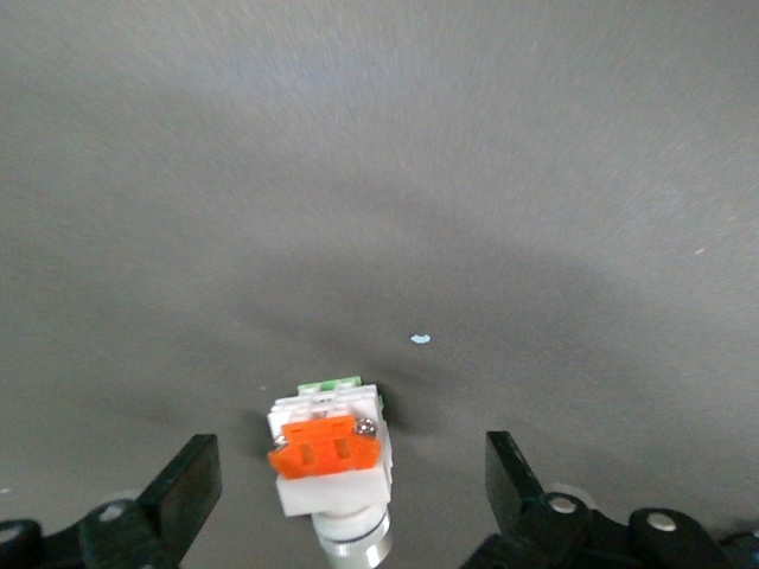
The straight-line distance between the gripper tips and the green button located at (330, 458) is 20 mm.
